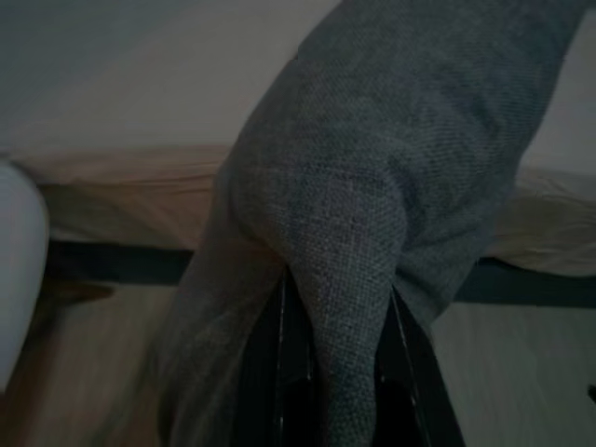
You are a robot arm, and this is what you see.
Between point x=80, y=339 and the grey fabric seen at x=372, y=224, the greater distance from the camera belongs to point x=80, y=339.
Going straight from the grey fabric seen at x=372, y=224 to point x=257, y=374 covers 3.5 cm.
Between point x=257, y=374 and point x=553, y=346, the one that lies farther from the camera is point x=553, y=346.
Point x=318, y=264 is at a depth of 7.3 cm.
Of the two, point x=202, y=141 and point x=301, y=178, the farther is point x=202, y=141.
